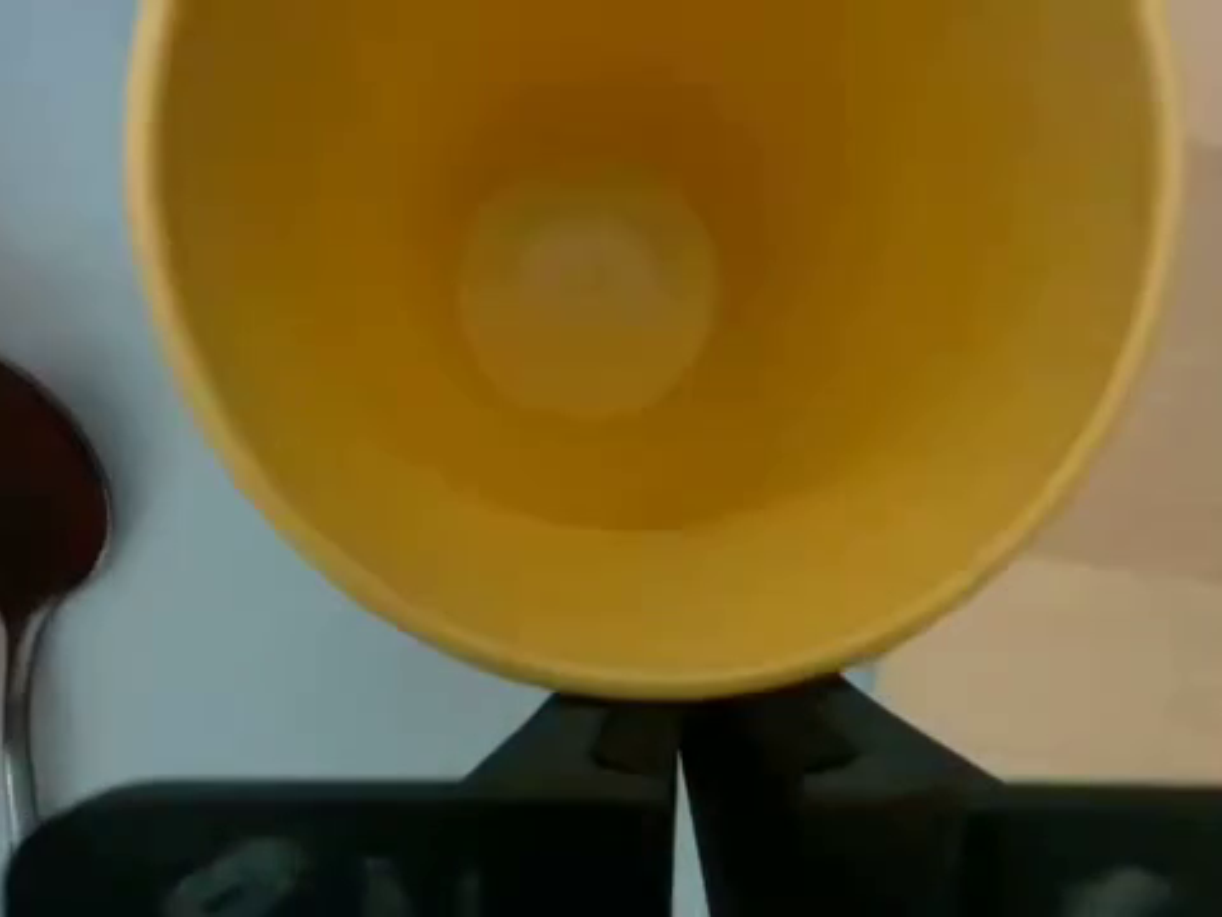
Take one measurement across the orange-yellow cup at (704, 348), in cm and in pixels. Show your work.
Physical span: about 7.8 cm
Opposite edges: (169, 348), (1141, 348)
Span in pixels = 1141 - 169 = 972 px
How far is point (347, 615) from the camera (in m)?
0.173
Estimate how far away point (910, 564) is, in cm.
7.3
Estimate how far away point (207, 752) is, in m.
0.174
